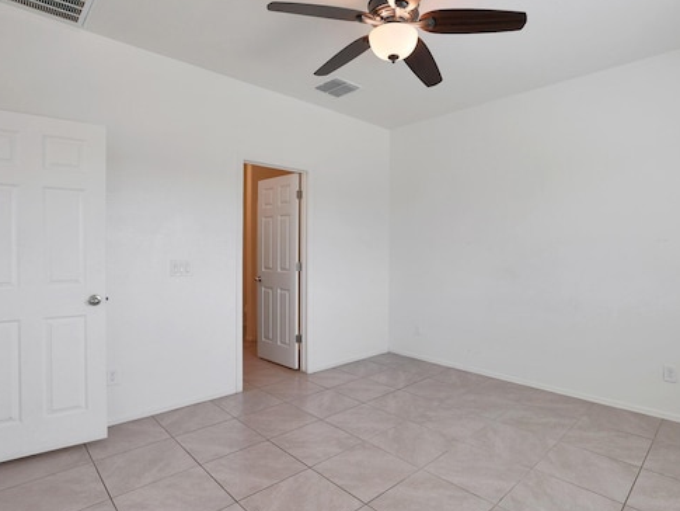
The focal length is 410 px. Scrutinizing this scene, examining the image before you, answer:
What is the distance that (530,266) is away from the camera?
147 inches

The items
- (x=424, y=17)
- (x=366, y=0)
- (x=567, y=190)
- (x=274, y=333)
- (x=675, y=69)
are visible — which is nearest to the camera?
(x=424, y=17)

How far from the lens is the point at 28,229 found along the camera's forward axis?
2556 mm

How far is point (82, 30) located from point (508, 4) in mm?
2789

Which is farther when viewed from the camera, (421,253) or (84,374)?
(421,253)

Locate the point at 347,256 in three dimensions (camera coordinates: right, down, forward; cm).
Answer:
(9, 1, 457)

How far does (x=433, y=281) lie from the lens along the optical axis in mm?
4541

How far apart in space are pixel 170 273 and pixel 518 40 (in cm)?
310

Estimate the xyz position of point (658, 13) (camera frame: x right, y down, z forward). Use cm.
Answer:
(199, -151, 245)

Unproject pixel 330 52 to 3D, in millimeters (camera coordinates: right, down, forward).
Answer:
(-66, -1518, 3081)

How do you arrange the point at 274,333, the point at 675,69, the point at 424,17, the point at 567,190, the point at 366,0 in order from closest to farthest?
the point at 424,17, the point at 366,0, the point at 675,69, the point at 567,190, the point at 274,333

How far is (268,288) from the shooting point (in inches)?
186

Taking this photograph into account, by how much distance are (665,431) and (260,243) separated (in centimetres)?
409

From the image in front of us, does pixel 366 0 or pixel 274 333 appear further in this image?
pixel 274 333

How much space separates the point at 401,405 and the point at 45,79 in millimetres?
3440

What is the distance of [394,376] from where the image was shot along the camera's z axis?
409 cm

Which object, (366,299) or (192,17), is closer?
(192,17)

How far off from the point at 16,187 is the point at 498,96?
12.6ft

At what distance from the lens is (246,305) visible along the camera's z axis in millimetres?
6155

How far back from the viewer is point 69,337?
2685 millimetres

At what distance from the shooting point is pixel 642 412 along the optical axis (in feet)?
10.1

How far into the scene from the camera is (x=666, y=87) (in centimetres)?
294

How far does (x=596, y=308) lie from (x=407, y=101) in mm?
2557
